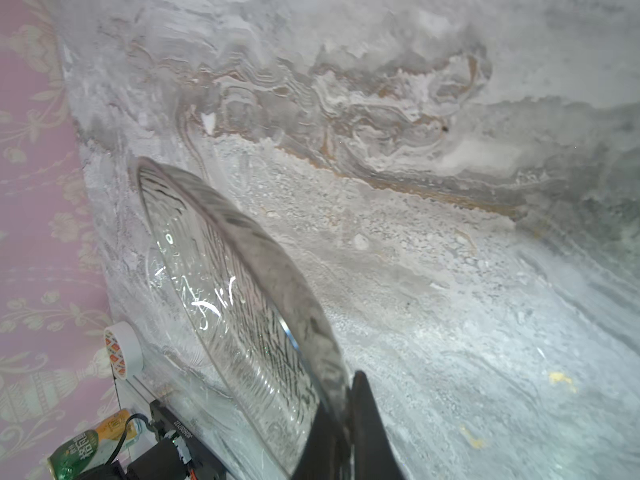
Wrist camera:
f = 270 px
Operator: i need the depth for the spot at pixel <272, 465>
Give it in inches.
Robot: Approx. 11.7 in.
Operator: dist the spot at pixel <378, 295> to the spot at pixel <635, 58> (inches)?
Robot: Approx. 5.9 in.
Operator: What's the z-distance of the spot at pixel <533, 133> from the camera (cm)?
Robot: Approx. 11.0 cm.
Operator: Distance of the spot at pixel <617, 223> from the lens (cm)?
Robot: Approx. 9.8 cm.
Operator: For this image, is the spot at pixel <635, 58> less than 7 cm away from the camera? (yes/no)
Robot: No.
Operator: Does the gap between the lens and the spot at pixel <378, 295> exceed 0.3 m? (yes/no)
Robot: No.
